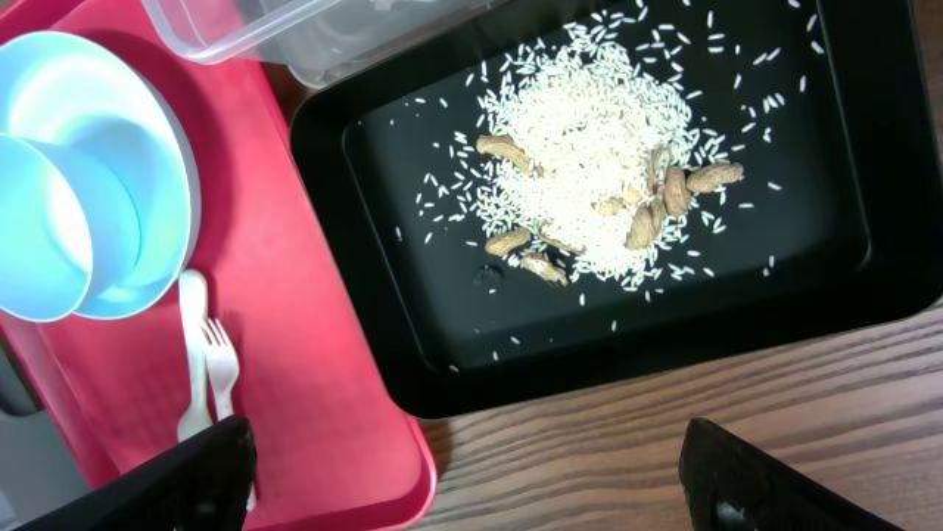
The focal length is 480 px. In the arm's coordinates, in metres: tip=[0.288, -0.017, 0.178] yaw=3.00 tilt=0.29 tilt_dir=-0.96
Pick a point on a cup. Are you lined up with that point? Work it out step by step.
Cup: pixel (69, 227)
Where the gripper would land: (533, 258)
Gap right in the image ~ -0.332 m
Gap up in the image ~ 0.004 m
Image right, in the arm's axes = (cos(yaw), sin(yaw)) = (cos(3.00), sin(3.00)) = (-0.990, 0.141)
Image up, in the arm's axes = (-sin(yaw), cos(yaw)) = (-0.141, -0.990)
Move = gap right * image right + gap up * image up = -0.332 * (-0.990, 0.141) + 0.004 * (-0.141, -0.990) = (0.328, -0.051) m
Target = tip + move = (0.288, -0.017) + (0.328, -0.051) = (0.616, -0.068) m
Length of the move = sqrt(0.328**2 + (-0.051)**2) = 0.332 m
Lined up (within 0.02 m)? 0.332 >= 0.02, so no
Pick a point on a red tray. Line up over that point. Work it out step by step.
Red tray: pixel (345, 457)
Where the gripper would land: (533, 258)
Gap right in the image ~ -0.125 m
Gap up in the image ~ -0.150 m
Image right, in the arm's axes = (cos(yaw), sin(yaw)) = (cos(3.00), sin(3.00)) = (-0.990, 0.141)
Image up, in the arm's axes = (-sin(yaw), cos(yaw)) = (-0.141, -0.990)
Move = gap right * image right + gap up * image up = -0.125 * (-0.990, 0.141) + (-0.150) * (-0.141, -0.990) = (0.145, 0.131) m
Target = tip + move = (0.288, -0.017) + (0.145, 0.131) = (0.433, 0.114) m
Length of the move = sqrt(0.145**2 + 0.131**2) = 0.195 m
Already lined up (within 0.02 m)? 0.195 >= 0.02, so no
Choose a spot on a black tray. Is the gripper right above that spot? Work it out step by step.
Black tray: pixel (849, 227)
Where the gripper would land: (533, 258)
Gap right in the image ~ 0.153 m
Gap up in the image ~ 0.023 m
Image right, in the arm's axes = (cos(yaw), sin(yaw)) = (cos(3.00), sin(3.00)) = (-0.990, 0.141)
Image up, in the arm's axes = (-sin(yaw), cos(yaw)) = (-0.141, -0.990)
Move = gap right * image right + gap up * image up = 0.153 * (-0.990, 0.141) + 0.023 * (-0.141, -0.990) = (-0.155, -0.001) m
Target = tip + move = (0.288, -0.017) + (-0.155, -0.001) = (0.133, -0.018) m
Length of the move = sqrt((-0.155)**2 + (-0.001)**2) = 0.155 m
Lined up (within 0.02 m)? 0.155 >= 0.02, so no
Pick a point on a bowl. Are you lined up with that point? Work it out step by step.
Bowl: pixel (80, 103)
Where the gripper would land: (533, 258)
Gap right in the image ~ -0.300 m
Gap up in the image ~ 0.088 m
Image right, in the arm's axes = (cos(yaw), sin(yaw)) = (cos(3.00), sin(3.00)) = (-0.990, 0.141)
Image up, in the arm's axes = (-sin(yaw), cos(yaw)) = (-0.141, -0.990)
Move = gap right * image right + gap up * image up = -0.300 * (-0.990, 0.141) + 0.088 * (-0.141, -0.990) = (0.285, -0.129) m
Target = tip + move = (0.288, -0.017) + (0.285, -0.129) = (0.573, -0.146) m
Length of the move = sqrt(0.285**2 + (-0.129)**2) = 0.313 m
Lined up (within 0.02 m)? 0.313 >= 0.02, so no
